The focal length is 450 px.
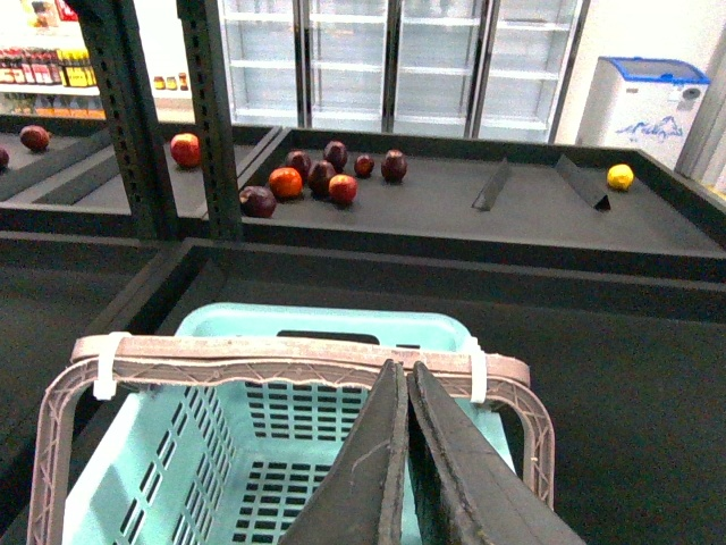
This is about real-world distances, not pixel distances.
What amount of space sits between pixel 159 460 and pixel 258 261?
51.0cm

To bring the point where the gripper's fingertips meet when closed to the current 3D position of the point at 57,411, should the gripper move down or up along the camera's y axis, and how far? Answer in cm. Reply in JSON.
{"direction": "down", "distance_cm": 5.2}

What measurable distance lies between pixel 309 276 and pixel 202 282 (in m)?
0.18

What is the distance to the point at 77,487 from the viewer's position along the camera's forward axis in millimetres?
282

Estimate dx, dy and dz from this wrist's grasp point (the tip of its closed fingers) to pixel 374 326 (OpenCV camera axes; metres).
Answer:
(0.004, 0.028, 0.350)

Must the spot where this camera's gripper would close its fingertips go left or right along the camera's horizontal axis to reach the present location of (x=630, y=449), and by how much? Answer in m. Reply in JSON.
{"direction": "right", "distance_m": 0.323}

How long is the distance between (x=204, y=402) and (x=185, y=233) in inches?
22.03

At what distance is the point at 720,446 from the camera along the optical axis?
22.10 inches

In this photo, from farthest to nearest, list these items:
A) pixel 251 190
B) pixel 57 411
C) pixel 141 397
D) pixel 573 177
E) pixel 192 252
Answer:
pixel 573 177
pixel 251 190
pixel 192 252
pixel 141 397
pixel 57 411

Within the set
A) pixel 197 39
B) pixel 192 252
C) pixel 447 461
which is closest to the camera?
pixel 447 461

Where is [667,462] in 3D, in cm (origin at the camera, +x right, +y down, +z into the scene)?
(36.8, 22.3, 53.9)

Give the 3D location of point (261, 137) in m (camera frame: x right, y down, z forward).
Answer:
(-0.346, -0.479, 1.555)

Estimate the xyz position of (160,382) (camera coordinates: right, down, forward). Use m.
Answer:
(-0.109, 0.057, 0.243)

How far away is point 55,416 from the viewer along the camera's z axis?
245 mm

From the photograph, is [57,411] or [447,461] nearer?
[447,461]

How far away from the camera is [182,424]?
1.279 ft

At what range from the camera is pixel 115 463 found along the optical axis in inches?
11.77

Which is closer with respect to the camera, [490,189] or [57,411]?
[57,411]

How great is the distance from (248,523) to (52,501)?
0.26m

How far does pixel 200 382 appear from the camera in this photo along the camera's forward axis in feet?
0.80

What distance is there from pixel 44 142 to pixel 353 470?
1.82m

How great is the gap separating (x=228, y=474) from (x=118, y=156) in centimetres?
57.6

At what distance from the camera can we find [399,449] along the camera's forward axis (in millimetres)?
74

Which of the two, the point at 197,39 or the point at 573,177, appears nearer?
the point at 197,39

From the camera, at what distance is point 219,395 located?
0.47m

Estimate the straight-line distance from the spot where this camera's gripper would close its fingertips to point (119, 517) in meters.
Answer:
0.29

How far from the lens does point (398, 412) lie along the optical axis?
0.265ft
